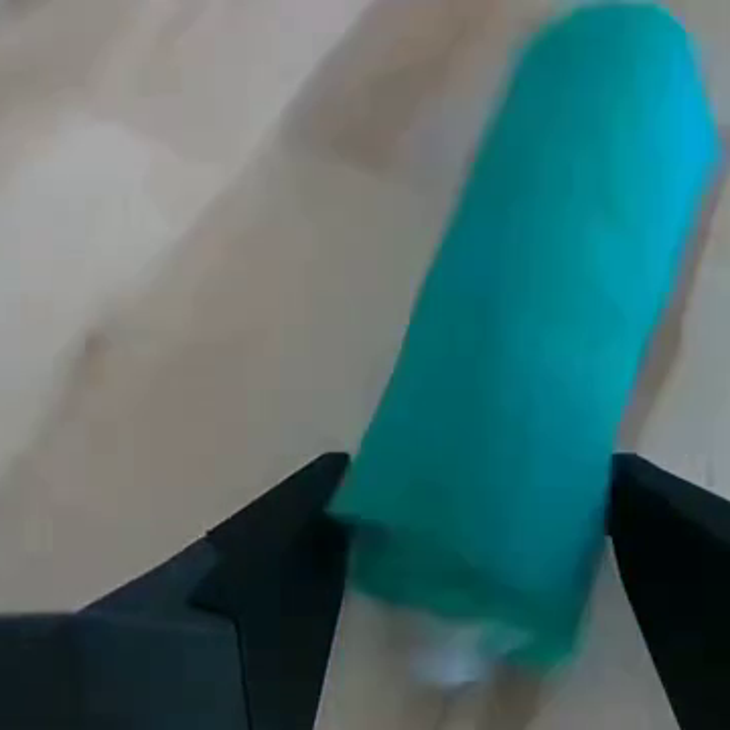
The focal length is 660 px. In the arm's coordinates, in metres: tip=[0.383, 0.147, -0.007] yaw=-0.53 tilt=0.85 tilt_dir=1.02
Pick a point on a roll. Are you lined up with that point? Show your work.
Roll: at (542, 333)
Spot straight below the gripper: (484, 478)
Error right in the image ≈ 0.007 m
Error up in the image ≈ 0.014 m
Image right, in the arm's axes = (cos(yaw), sin(yaw)) = (cos(-0.53), sin(-0.53)) = (0.863, -0.506)
Image up, in the arm's axes = (-sin(yaw), cos(yaw)) = (0.506, 0.863)
Move = error right × image right + error up × image up = 0.007 × (0.863, -0.506) + 0.014 × (0.506, 0.863) = (0.013, 0.009) m
Goal = tip + move = (0.383, 0.147) + (0.013, 0.009) = (0.396, 0.156) m
Length of the move = √(0.013² + 0.009²) = 0.016 m
Lined up (within 0.02 m)? 0.016 < 0.02, so yes
